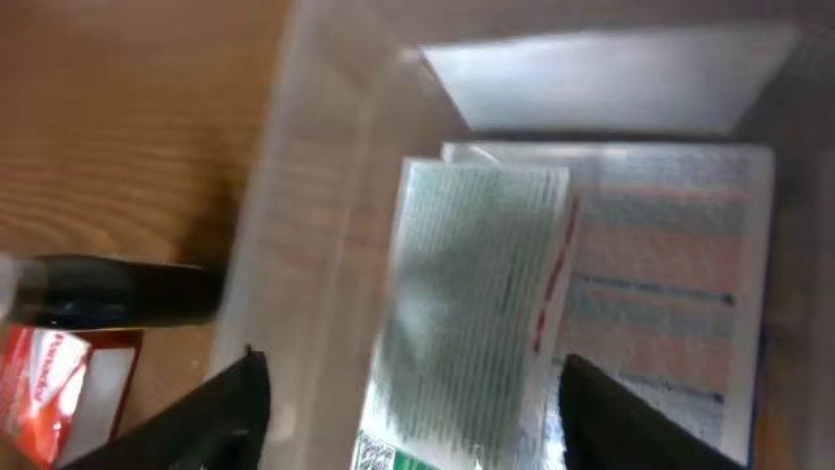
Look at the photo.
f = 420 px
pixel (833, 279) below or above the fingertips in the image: above
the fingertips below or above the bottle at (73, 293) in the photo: below
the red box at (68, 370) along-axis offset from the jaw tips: 104 millimetres
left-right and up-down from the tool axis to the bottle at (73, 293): left by 141 millimetres, down by 23 millimetres
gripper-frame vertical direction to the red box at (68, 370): down
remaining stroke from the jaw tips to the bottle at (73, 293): 74 millimetres
